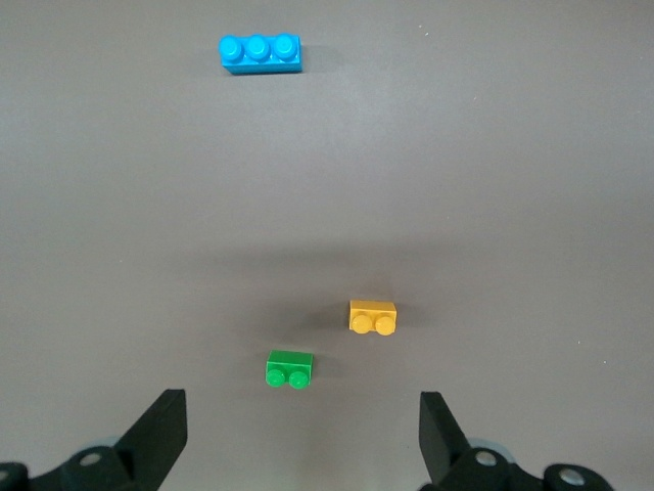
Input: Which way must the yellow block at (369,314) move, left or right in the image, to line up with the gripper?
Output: left
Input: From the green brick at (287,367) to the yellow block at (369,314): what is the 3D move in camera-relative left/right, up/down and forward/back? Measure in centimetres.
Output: 11.2 right; 7.8 up; 2.1 back
